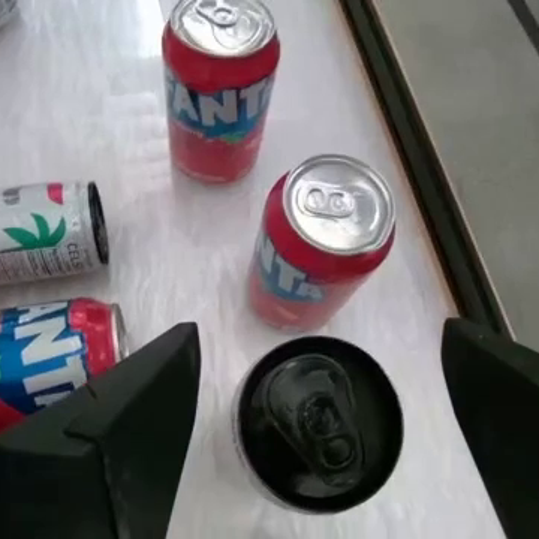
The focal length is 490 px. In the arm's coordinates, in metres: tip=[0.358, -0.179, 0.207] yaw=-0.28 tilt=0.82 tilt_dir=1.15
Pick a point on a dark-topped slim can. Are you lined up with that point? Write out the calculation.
Dark-topped slim can: pixel (319, 416)
Spot straight below the gripper: (279, 403)
Offset right in the picture ≈ 0.013 m
Offset up in the picture ≈ -0.003 m
Picture right, in the arm's axes = (cos(yaw), sin(yaw)) = (cos(-0.28), sin(-0.28)) = (0.961, -0.276)
Picture up, in the arm's axes = (-sin(yaw), cos(yaw)) = (0.276, 0.961)
Move = offset right × picture right + offset up × picture up = 0.013 × (0.961, -0.276) + (-0.003) × (0.276, 0.961) = (0.012, -0.006) m
Target = tip + move = (0.358, -0.179) + (0.012, -0.006) = (0.370, -0.185) m
Length of the move = √(0.012² + (-0.006)²) = 0.013 m
Lined up (within 0.02 m)? 0.013 < 0.02, so yes
